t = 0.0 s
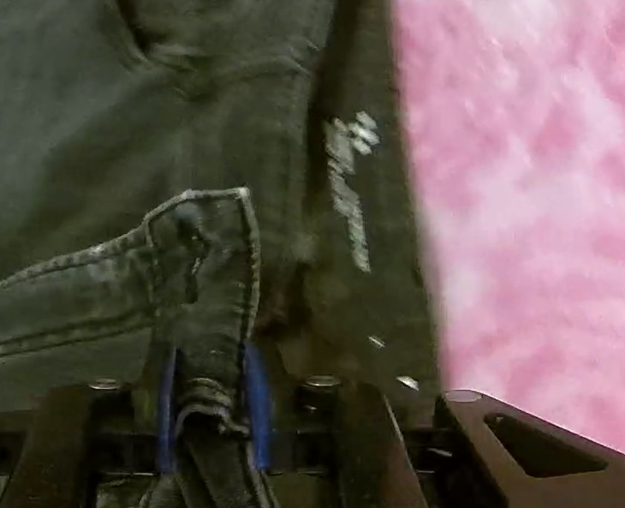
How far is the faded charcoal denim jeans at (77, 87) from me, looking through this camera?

11.5 inches

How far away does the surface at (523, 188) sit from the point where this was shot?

9.5 inches

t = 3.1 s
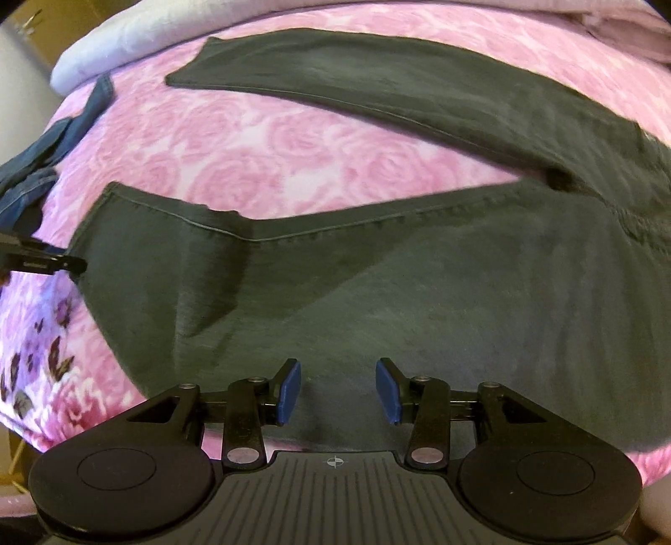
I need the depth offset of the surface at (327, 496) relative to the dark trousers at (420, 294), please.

-6.8 inches

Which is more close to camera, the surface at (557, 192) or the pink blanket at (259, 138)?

the surface at (557, 192)

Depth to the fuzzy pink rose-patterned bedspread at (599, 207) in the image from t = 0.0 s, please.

9.1 inches

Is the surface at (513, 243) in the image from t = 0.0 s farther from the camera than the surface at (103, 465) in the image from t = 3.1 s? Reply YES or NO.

YES

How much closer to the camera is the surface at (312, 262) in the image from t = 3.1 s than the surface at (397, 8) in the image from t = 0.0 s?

2.3 inches

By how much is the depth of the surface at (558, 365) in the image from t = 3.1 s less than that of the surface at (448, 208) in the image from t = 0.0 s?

2.9 inches

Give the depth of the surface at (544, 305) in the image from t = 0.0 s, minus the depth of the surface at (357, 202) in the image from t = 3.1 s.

-1.9 inches

